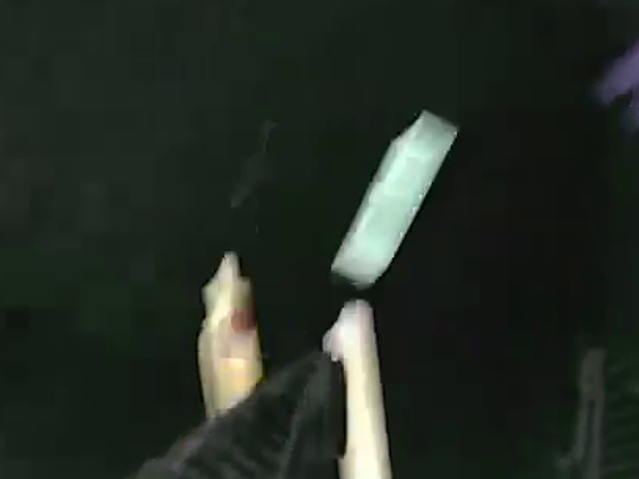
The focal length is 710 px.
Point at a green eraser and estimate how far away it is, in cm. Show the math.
Location: (393, 197)
Edges: (350, 282), (436, 115)
Apparent size = sqrt((436 - 350)^2 + (282 - 115)^2) = 188 px
True size ≈ 7.1 cm
Distance from the camera = focal length * true size / apparent size = 710 * 7.1 / 188 = 26.8 cm
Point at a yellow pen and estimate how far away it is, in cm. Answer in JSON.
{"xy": [226, 338], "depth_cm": 23.9}
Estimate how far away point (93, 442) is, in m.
0.232
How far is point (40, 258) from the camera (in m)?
0.236
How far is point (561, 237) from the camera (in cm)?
26.9
